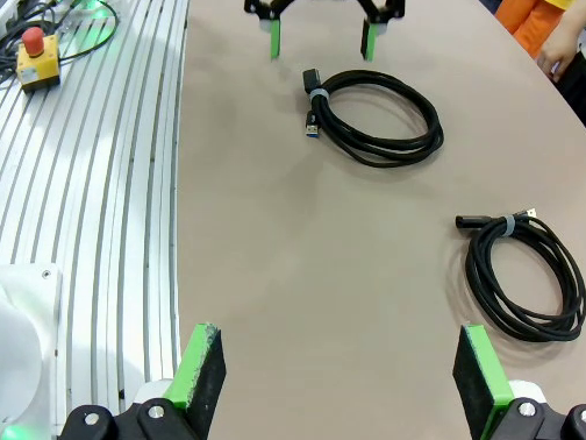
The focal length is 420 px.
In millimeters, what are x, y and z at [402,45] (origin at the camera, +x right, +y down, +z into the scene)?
(158, -257, 570)

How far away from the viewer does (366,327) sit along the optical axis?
0.31 meters

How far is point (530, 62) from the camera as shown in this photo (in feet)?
2.11

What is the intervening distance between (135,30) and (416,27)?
0.55 meters

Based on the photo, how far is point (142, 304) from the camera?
1.455 feet

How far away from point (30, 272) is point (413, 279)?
0.41 meters

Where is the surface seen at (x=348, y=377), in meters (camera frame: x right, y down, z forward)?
(0.038, 0.111, 0.282)

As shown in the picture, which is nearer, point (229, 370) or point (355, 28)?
point (229, 370)

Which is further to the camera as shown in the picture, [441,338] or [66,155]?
[66,155]

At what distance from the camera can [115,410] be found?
37.0 cm

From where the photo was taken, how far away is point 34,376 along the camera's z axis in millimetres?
348

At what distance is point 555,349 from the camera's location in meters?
0.31

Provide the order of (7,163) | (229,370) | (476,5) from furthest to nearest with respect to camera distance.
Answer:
(476,5) > (7,163) > (229,370)

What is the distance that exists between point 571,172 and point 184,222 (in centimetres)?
47.7

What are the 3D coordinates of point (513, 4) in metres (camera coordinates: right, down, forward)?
(1.006, -1.024, 1.598)

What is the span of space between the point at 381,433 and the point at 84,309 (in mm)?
342

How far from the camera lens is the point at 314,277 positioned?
327mm

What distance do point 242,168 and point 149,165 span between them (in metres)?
0.24

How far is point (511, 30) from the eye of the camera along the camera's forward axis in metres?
1.70

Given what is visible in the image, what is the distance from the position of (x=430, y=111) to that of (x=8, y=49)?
803mm

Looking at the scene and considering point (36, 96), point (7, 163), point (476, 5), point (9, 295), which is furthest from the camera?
point (476, 5)

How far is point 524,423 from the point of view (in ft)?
0.27

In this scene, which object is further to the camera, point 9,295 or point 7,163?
point 7,163
